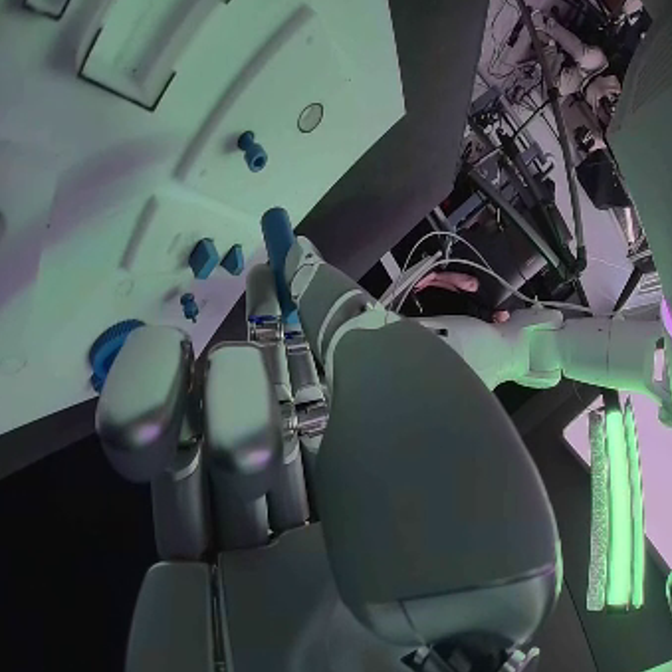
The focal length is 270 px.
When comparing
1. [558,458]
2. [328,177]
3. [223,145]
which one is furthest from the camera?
[558,458]

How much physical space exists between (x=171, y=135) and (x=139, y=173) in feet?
0.083

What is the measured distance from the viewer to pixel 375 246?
0.593 metres

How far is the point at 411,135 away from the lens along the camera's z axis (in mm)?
296

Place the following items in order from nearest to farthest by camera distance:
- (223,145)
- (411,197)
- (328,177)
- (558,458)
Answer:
(223,145), (328,177), (411,197), (558,458)

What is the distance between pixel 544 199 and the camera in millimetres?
531

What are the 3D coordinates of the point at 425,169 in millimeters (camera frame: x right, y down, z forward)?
(147, -229, 408)

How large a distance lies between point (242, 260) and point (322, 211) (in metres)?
0.119

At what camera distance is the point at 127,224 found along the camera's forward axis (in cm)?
14.0

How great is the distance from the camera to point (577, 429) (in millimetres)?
1869

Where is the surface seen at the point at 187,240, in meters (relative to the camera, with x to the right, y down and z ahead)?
(-0.117, -0.061, 0.190)

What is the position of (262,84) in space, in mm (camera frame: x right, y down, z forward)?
(-44, -119, 130)

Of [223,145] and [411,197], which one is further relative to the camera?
[411,197]

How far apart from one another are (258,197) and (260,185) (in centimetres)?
1.2

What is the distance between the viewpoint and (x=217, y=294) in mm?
294

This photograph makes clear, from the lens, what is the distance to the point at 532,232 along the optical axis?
540 millimetres

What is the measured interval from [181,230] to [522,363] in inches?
18.95

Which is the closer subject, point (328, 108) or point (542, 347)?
point (328, 108)

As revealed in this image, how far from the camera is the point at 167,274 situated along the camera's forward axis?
0.201m

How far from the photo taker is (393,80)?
197 millimetres

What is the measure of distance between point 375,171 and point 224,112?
0.228 m

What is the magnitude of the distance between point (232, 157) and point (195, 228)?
5.6 centimetres

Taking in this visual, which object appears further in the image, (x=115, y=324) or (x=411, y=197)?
(x=411, y=197)
